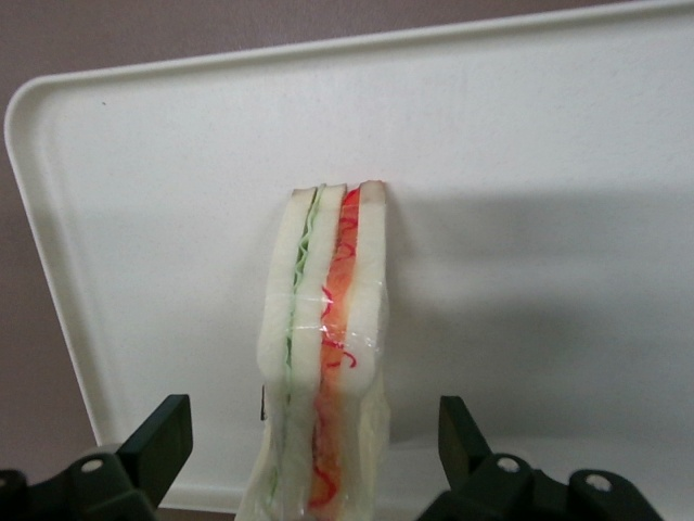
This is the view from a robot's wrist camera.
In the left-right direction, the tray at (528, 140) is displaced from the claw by 9 cm right.
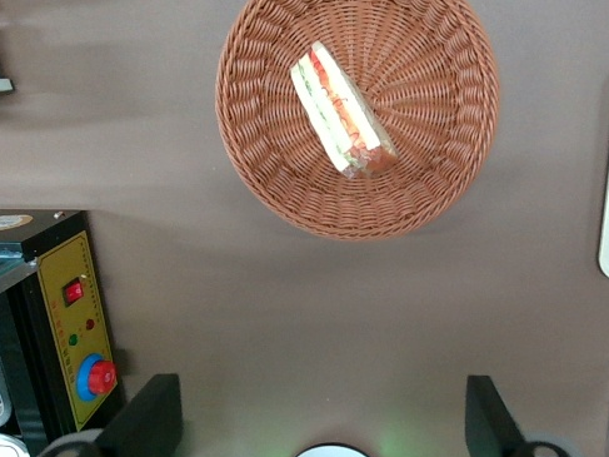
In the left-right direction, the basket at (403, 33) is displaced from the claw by 6 cm right.
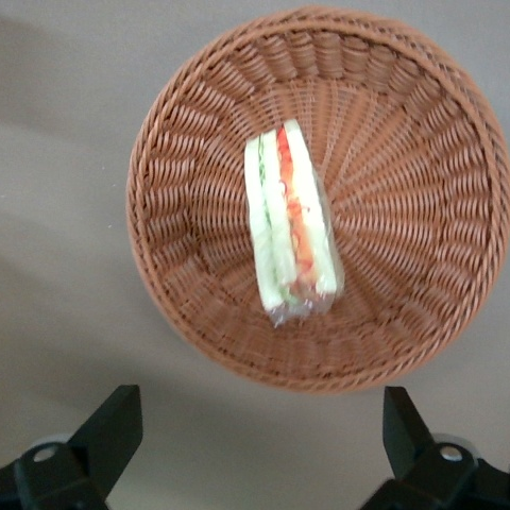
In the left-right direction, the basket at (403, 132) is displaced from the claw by 10 cm right.
